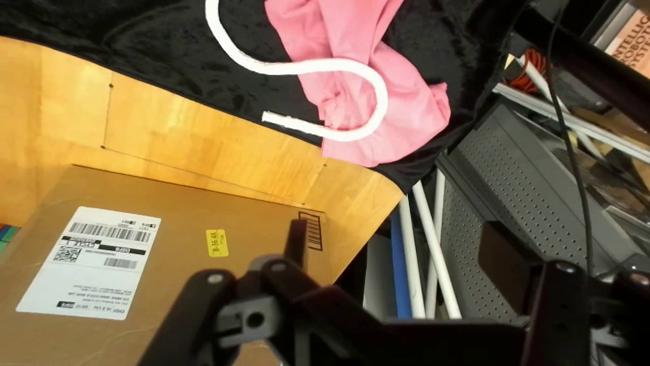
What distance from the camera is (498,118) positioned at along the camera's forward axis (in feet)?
4.48

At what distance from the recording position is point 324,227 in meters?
0.61

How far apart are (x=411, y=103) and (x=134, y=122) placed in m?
0.37

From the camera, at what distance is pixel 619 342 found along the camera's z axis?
0.371ft

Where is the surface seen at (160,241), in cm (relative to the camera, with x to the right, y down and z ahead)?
(-21.7, 7.3, 48.6)

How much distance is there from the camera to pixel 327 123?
1.672ft

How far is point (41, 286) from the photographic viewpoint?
39.8 centimetres

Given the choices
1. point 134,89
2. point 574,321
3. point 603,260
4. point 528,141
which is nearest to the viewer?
point 574,321

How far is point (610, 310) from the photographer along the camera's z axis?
4.38 inches

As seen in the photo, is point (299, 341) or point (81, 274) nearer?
point (299, 341)

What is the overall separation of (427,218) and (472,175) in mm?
317

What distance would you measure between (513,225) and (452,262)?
0.22m

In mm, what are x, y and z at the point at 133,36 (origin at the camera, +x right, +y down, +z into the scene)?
(-224, -173, 433)

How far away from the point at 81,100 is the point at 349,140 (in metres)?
0.35

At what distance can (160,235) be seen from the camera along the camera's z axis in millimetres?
493

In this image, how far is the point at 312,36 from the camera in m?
0.42

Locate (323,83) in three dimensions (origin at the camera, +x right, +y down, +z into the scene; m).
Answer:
(-0.004, -0.127, 0.465)

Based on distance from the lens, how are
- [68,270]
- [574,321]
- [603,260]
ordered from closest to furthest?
[574,321] < [68,270] < [603,260]

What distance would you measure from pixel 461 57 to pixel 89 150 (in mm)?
526

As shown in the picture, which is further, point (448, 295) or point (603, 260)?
point (448, 295)

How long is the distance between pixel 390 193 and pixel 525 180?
726 mm

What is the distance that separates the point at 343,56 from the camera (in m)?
0.42
